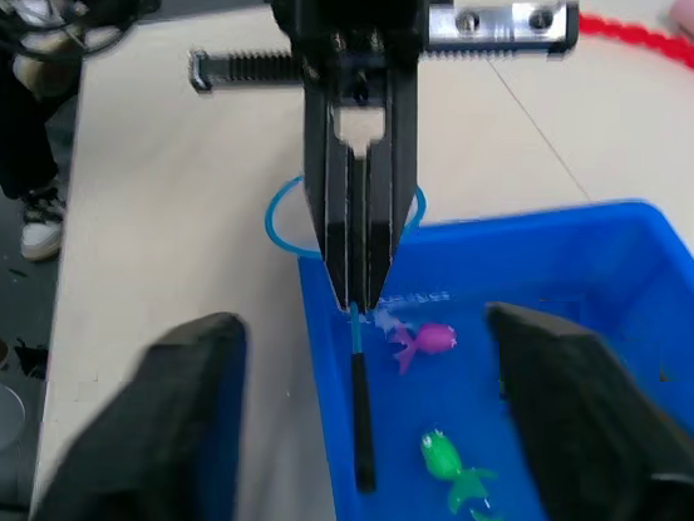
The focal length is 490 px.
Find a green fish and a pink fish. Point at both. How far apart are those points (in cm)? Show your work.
Green fish: pixel (443, 460), depth ≈ 22.9 cm
Pink fish: pixel (434, 338), depth ≈ 26.3 cm
Offset across the image ≈ 5.3 cm
Depth offset = 26.3 − 22.9 = 3.4 cm
Total distance = √(offset across the image² + depth offset²) = √(5.3² + 3.4²) = 6.3 cm
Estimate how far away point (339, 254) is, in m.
0.141
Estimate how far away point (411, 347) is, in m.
0.268
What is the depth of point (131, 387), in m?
0.069
